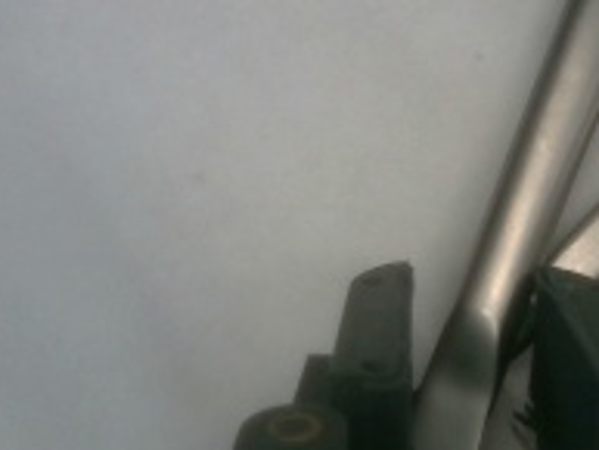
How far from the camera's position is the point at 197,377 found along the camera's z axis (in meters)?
0.12

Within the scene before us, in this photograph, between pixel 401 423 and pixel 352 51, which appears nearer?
pixel 401 423

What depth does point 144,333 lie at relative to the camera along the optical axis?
0.13m

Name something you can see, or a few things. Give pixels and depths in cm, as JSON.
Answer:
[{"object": "steel knife", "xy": [535, 181], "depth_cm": 11.3}]

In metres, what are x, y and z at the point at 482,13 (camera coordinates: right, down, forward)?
(0.034, -0.040, 0.125)

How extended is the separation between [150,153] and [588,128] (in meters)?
0.08

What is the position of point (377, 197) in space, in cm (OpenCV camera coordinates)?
(1.4, -0.5, 12.2)

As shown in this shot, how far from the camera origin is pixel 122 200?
0.14 m

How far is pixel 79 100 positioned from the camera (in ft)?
0.47

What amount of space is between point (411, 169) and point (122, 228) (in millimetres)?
55

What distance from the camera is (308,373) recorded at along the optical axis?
0.08 meters

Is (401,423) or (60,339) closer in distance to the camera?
(401,423)

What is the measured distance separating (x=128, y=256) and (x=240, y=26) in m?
0.05

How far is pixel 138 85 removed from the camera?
0.459 ft

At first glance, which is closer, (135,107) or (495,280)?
(495,280)

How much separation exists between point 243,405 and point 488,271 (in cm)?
4.9

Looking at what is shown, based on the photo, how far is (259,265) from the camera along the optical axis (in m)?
0.12

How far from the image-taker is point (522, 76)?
0.12m
